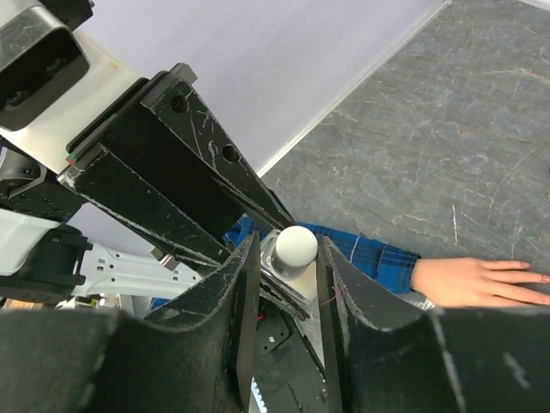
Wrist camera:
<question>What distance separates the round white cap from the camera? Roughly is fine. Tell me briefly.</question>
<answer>Depth: 0.13 metres.</answer>
